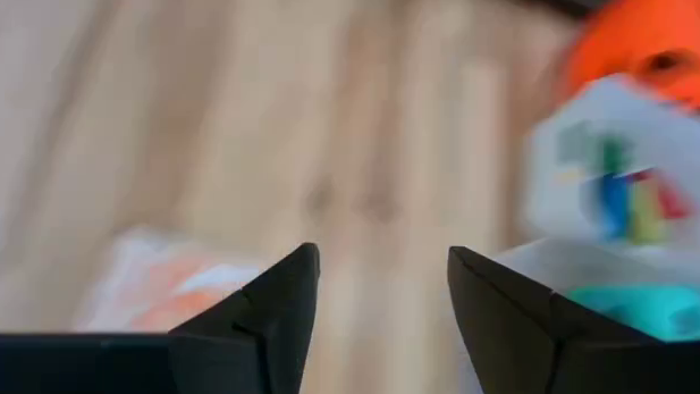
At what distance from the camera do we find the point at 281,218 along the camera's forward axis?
287 millimetres

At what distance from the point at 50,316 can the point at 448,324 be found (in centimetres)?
28.0

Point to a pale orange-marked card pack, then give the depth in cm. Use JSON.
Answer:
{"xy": [168, 292], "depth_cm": 23.7}

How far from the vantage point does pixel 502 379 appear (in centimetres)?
7.6

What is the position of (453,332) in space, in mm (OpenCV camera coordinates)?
(85, 111, 303)

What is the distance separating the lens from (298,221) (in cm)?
29.0

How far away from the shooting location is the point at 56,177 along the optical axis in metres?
0.250

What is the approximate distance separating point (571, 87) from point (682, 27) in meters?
0.099

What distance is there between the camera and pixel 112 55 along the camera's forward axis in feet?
0.924

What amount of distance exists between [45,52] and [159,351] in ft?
1.089

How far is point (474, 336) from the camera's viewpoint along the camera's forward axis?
0.290 ft

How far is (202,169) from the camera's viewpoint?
279 millimetres

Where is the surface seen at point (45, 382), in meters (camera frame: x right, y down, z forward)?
(-0.030, 0.018, 0.037)

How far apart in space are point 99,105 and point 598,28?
446 mm

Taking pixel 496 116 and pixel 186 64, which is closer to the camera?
pixel 186 64

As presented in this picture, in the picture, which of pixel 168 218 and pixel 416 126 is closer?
pixel 168 218

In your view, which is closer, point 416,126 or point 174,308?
point 174,308

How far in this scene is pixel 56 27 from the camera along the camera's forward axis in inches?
10.83
